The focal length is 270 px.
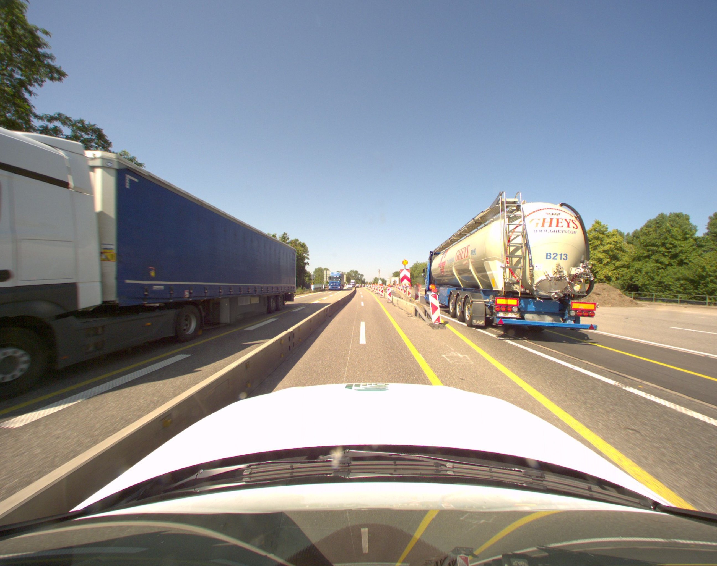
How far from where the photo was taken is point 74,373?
14.4ft

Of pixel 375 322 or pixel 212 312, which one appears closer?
pixel 212 312

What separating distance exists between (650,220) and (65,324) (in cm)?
11123

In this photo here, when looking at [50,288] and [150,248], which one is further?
[150,248]

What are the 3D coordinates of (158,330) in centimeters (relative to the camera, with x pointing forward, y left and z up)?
(616, 471, -112)

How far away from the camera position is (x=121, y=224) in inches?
207

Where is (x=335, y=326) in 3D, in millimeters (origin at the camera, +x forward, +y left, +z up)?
(9577, 1016, -1598)

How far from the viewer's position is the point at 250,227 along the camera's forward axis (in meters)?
11.2

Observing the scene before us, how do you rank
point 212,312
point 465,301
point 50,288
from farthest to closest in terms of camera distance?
point 465,301 → point 212,312 → point 50,288

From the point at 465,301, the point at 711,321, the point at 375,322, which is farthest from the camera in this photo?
the point at 711,321

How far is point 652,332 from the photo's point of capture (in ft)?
31.0

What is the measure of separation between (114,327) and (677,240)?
4709 cm

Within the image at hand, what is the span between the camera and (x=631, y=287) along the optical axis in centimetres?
3239

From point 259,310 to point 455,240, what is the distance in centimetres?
1014

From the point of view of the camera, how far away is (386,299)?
83.4ft

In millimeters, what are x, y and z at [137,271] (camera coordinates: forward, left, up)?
(5583, 4707, 211)

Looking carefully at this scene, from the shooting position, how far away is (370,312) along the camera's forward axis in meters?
14.5

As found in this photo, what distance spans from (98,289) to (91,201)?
1.54 meters

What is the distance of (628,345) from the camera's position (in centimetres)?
722

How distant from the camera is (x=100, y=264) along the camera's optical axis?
4.83 metres

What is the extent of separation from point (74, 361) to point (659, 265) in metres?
44.7

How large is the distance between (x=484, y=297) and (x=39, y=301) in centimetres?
966

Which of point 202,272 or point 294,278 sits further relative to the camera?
point 294,278
